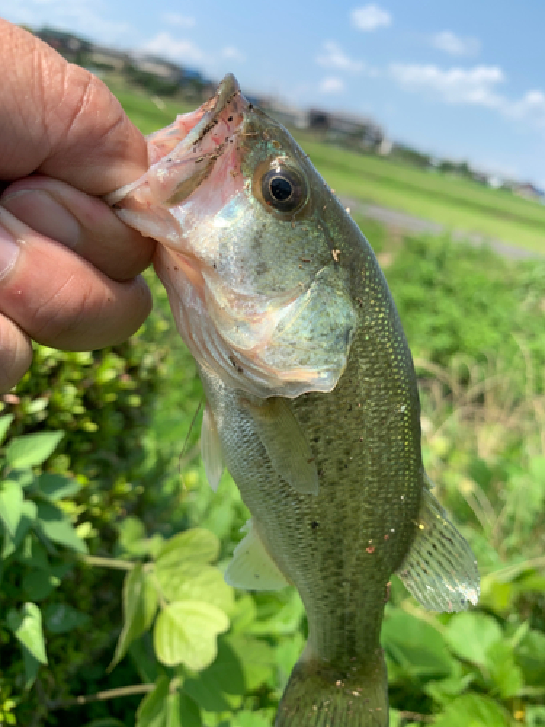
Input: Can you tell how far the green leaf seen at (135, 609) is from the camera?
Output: roughly 26.3 cm
